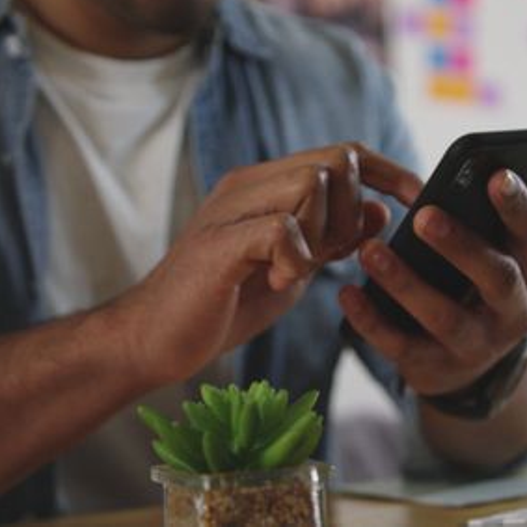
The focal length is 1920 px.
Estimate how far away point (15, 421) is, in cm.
122.8
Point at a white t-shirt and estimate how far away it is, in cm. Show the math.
Position in the image: (112, 224)
Edges: (112, 60), (112, 507)
Size in pixels = 507 - 60 = 447 px
Real size ≈ 36.3 cm
Depth = focal length × real size / size in pixels = 1920 × 36.3 / 447 = 155.9 cm
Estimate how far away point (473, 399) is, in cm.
132.5
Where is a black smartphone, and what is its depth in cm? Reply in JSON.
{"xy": [466, 205], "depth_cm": 111.3}
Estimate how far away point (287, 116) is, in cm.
167.3
